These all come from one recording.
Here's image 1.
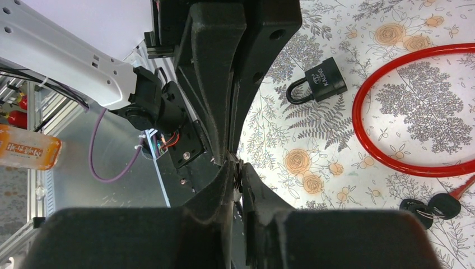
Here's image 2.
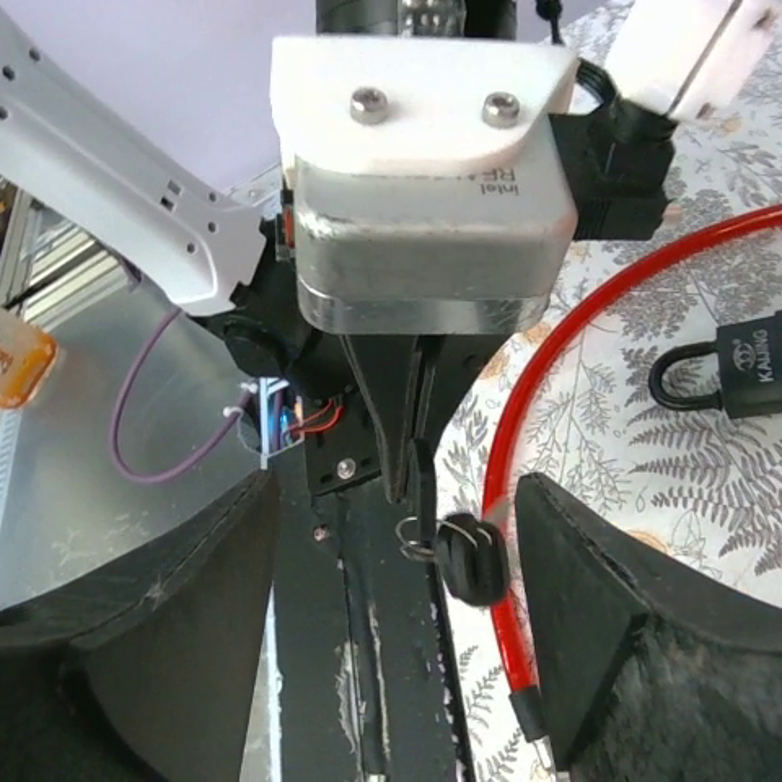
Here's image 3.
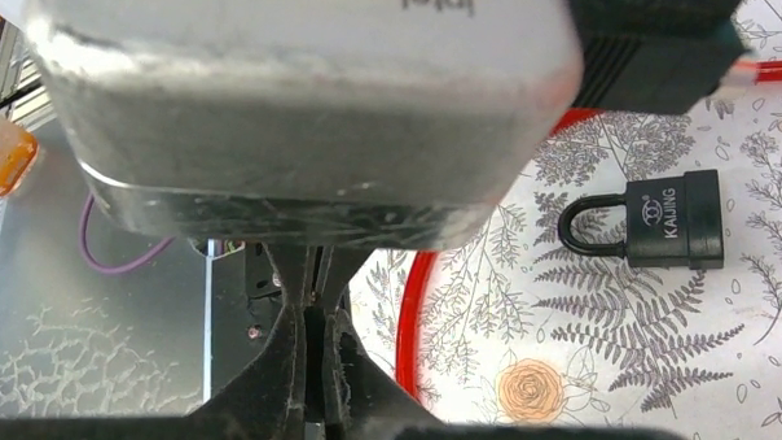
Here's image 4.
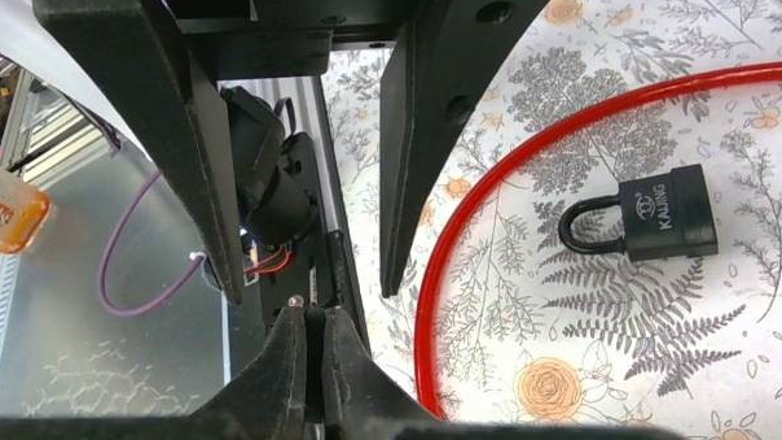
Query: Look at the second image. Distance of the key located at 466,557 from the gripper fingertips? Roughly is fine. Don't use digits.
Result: Eight centimetres.
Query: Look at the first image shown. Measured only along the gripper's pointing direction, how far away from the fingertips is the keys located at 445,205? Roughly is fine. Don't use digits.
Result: Three centimetres.
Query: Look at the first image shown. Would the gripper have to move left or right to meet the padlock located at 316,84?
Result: Right.
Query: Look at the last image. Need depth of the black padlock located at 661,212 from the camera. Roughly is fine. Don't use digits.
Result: Thirty-four centimetres.
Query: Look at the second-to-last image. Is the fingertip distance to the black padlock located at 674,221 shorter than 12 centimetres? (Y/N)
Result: N.
